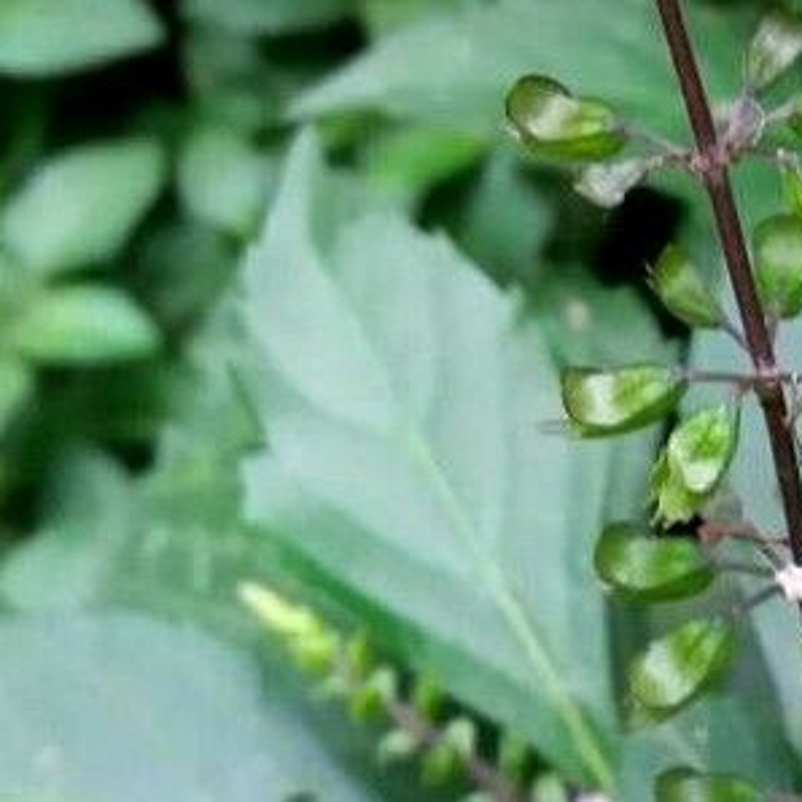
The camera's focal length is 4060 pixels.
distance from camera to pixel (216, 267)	0.485 metres
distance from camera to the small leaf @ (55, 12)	0.489 metres
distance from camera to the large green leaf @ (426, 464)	0.376 metres
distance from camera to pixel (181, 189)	0.489 metres
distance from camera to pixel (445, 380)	0.380 metres
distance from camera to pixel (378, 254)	0.386 metres
